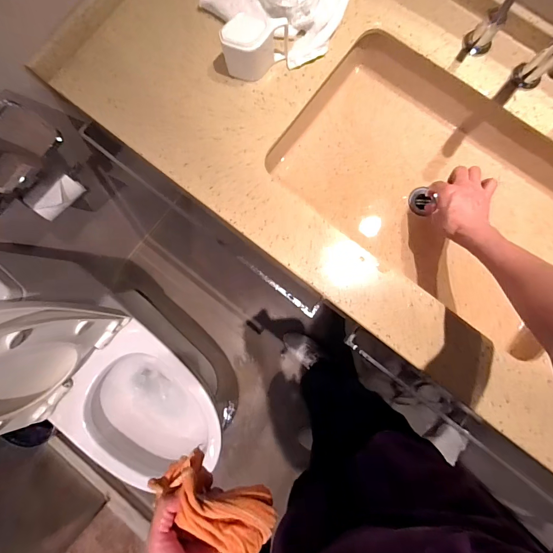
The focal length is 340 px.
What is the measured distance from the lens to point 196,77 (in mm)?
597

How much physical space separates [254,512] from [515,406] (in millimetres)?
439

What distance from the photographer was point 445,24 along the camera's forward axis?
0.609 meters

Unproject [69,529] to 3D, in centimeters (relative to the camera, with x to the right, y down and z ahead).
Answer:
(-67.7, 82.3, 114.2)

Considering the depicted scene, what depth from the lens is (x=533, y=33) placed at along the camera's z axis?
57.5 cm

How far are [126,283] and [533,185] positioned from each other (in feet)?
4.675

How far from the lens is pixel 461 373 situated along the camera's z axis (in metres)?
0.559

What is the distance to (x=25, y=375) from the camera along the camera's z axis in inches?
31.93

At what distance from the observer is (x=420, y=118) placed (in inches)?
27.39

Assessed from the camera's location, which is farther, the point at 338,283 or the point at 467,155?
the point at 467,155

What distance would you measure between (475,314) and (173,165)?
0.648 m

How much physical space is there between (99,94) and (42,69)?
0.330ft

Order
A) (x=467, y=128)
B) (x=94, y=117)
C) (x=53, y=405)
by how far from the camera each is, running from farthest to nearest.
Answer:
(x=53, y=405)
(x=467, y=128)
(x=94, y=117)

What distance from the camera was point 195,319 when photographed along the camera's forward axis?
1.415 m

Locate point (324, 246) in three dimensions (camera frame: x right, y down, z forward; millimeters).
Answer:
(82, -53, 574)

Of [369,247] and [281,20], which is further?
[369,247]

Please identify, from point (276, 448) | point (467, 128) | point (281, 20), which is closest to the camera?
point (281, 20)

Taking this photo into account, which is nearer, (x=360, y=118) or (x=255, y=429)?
(x=360, y=118)

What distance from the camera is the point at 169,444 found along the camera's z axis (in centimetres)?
110.2

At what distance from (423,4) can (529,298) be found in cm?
58.2

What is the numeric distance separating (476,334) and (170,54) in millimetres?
732

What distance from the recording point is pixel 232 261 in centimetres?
135.1

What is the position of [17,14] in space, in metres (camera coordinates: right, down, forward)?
(-0.448, -0.452, 0.548)
